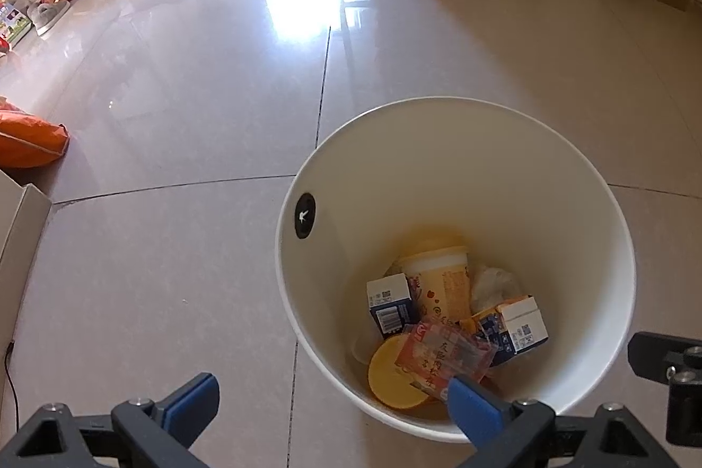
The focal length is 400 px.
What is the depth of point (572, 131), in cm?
57.8
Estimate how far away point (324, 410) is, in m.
0.47
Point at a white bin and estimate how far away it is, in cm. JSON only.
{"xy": [598, 258], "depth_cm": 26.8}
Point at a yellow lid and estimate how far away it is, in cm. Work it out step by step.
Position in the image: (388, 374)
Opposite edges: (381, 345), (407, 409)
Apparent size = sqrt((407 - 381)^2 + (409 - 345)^2) = 69 px
Real size: about 7.7 cm
Depth = focal length * real size / apparent size = 400 * 7.7 / 69 = 44.6 cm
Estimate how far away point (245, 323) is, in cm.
53.3
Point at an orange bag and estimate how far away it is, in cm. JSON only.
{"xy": [15, 133], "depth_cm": 58.8}
